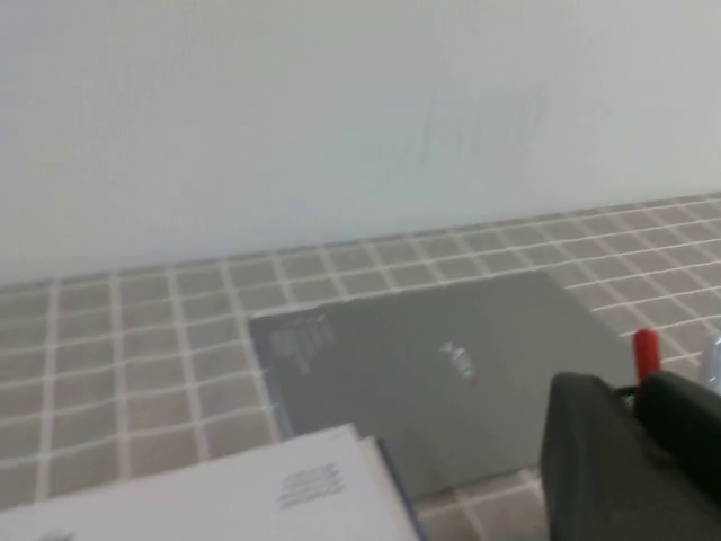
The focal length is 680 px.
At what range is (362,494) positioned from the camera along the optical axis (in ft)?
1.154

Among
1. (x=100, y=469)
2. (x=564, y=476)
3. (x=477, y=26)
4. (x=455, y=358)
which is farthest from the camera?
(x=477, y=26)

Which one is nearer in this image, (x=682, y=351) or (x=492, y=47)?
(x=682, y=351)

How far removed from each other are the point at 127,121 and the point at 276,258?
7.15 inches

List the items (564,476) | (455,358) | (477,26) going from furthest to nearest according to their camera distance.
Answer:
1. (477,26)
2. (455,358)
3. (564,476)

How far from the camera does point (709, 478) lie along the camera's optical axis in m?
0.069

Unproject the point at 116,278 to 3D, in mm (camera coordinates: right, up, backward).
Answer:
(-213, 1, -617)

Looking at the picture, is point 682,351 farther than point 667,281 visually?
No

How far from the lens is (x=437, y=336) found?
551 millimetres

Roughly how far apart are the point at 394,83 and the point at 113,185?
0.851 feet

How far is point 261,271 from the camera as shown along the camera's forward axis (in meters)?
0.633

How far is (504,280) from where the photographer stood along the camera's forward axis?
624 mm

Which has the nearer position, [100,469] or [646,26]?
[100,469]

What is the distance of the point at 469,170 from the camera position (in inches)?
26.75

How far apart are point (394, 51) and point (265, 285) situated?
234 millimetres

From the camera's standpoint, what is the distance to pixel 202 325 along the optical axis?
562 millimetres

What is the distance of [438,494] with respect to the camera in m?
0.420

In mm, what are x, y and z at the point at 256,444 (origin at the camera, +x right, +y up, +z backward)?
(-64, -108, -450)

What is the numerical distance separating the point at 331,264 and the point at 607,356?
256 mm

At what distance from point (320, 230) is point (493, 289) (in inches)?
6.99

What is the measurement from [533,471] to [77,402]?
313 millimetres

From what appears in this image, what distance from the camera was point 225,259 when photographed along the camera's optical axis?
0.650 metres

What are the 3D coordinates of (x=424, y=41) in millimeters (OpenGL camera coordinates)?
(61, 206, -592)
